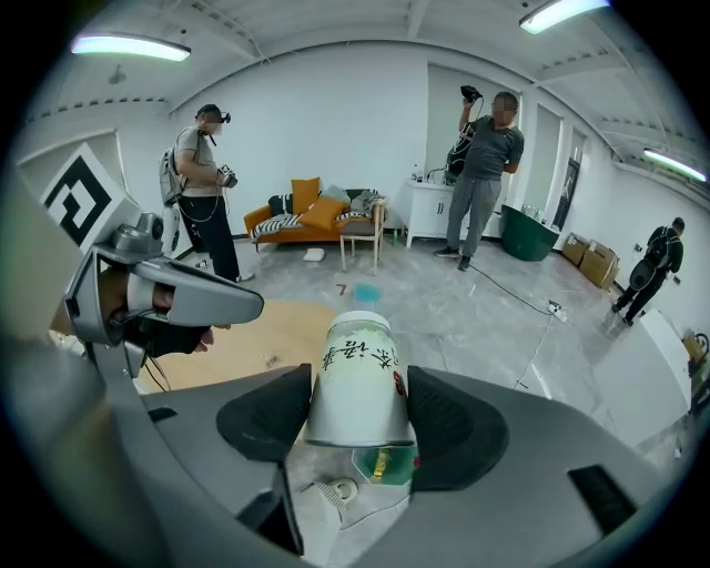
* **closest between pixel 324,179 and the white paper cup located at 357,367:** The white paper cup located at 357,367.
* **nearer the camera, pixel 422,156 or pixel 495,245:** Pixel 422,156.
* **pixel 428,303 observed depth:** 1.3 metres.
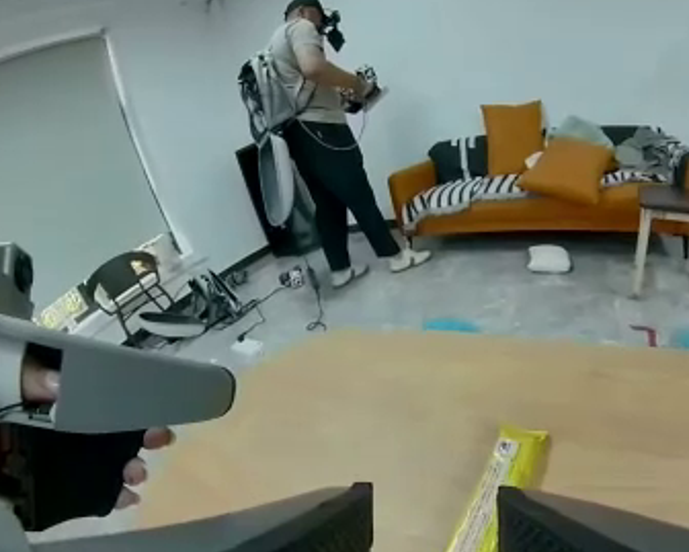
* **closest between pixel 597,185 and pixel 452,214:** Pixel 597,185.
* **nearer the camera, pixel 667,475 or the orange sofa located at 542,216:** Pixel 667,475.
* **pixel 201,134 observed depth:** 2.8 metres.
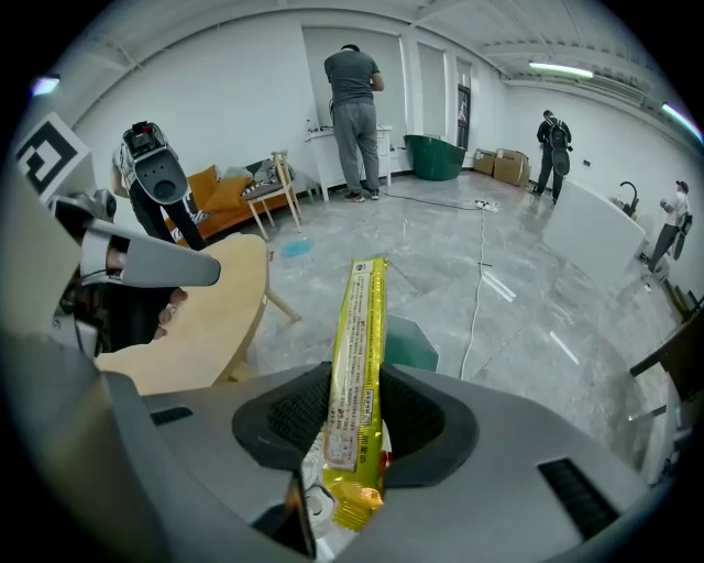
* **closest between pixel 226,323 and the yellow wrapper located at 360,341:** The yellow wrapper located at 360,341.
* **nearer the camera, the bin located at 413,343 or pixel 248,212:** The bin located at 413,343.
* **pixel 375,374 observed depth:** 0.1 metres.
